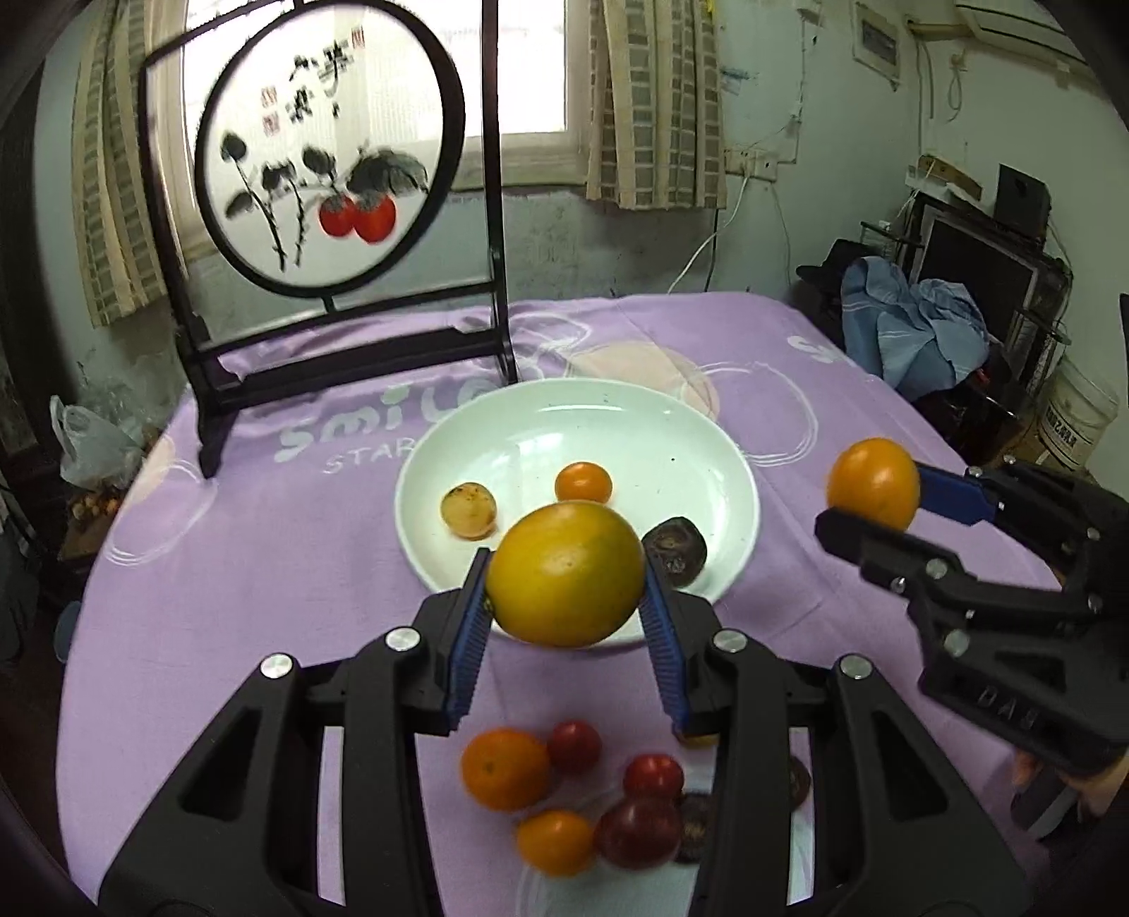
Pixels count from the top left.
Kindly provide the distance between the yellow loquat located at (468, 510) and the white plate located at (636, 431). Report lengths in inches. 6.6
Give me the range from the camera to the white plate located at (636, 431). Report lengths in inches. 14.7
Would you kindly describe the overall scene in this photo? A black gripper holds a yellow-orange, fruit-like item over a pale dish on a purple cloth, while a second gripper on the right holds an orange one. More round items in red, orange and dark colours lie in front, and a black stand with a round painted panel is behind the dish. The room beyond has a window, patterned curtains and some clutter along the walls.
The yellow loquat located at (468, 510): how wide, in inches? 1.5
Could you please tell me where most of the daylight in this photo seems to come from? It seems to come from the bright window at the back of the room.
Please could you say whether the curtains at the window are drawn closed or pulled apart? The curtains are pulled apart, leaving the window uncovered between them.
